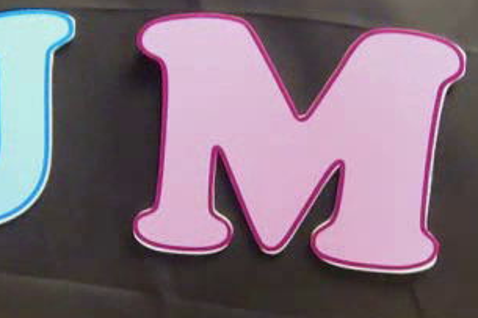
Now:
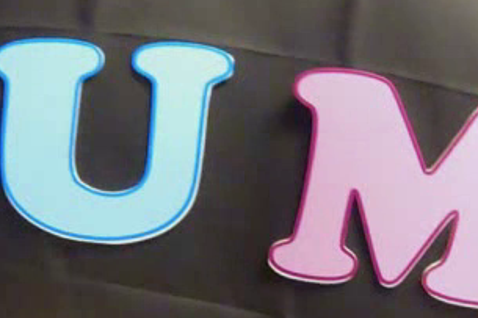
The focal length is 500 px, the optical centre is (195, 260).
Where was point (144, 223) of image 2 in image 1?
[2, 204]
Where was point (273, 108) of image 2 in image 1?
[122, 67]
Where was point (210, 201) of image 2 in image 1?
[68, 174]
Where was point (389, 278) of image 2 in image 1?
[271, 243]
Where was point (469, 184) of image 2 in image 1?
[353, 127]
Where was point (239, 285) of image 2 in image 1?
[111, 263]
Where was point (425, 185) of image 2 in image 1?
[300, 133]
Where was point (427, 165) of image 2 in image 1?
[299, 110]
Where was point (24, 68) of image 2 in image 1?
out of view
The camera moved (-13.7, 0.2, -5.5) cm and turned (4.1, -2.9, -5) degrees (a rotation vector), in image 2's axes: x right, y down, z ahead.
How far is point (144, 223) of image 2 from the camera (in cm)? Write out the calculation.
Match in image 1: (2, 204)
Lens distortion: too large to triangulate
Depth by eye ≈ 65.5 cm
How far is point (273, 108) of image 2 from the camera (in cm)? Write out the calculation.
Match in image 1: (122, 67)
Lens distortion: too large to triangulate
Depth by eye ≈ 59.3 cm
